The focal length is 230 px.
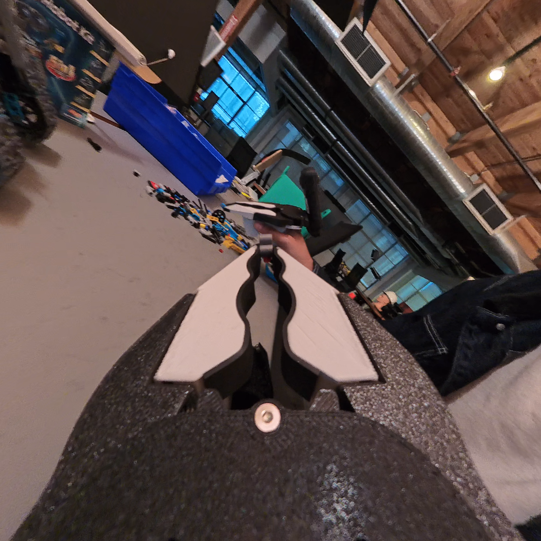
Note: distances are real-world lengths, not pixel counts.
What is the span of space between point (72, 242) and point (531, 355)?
486 millimetres

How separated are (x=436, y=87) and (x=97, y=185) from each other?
466.1 cm

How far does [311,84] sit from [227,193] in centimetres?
539.5

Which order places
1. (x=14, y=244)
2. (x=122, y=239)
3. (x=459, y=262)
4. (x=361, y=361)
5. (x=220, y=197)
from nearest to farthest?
(x=361, y=361) → (x=14, y=244) → (x=122, y=239) → (x=220, y=197) → (x=459, y=262)

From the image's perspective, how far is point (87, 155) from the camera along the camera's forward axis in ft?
1.019

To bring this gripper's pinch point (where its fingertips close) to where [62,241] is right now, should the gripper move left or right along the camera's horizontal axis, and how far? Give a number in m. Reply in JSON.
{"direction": "left", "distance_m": 0.168}

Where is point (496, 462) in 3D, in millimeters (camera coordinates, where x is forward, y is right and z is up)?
(208, 207, -176)

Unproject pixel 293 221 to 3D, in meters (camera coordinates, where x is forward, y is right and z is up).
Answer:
(0.423, 0.042, 0.091)

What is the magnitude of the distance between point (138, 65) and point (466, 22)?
3288mm

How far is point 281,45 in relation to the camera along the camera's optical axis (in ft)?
15.304

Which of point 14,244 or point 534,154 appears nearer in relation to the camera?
point 14,244

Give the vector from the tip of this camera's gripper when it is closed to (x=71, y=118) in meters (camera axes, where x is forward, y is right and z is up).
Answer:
(0.184, -0.295, 0.212)

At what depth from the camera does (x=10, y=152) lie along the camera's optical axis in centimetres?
15.2

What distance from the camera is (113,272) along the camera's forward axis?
0.199 meters

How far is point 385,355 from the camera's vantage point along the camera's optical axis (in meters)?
0.070

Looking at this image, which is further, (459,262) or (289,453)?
(459,262)

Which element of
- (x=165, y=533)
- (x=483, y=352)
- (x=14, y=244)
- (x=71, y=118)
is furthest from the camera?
(x=71, y=118)

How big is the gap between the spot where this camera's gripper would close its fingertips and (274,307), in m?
0.276

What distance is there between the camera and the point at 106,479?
0.139 ft

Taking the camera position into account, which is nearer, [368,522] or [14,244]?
[368,522]

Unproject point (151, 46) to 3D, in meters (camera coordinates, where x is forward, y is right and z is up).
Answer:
(0.377, -0.198, 0.373)

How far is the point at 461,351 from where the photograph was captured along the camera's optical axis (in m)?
0.301

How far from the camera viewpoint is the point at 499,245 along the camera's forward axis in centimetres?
336.9

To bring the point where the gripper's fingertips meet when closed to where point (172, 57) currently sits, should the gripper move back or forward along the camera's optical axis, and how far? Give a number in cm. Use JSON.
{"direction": "forward", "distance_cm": 26.2}

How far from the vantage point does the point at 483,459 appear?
8.48 inches

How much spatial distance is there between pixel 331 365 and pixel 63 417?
13.5 centimetres

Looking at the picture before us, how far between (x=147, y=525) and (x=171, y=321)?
52 mm
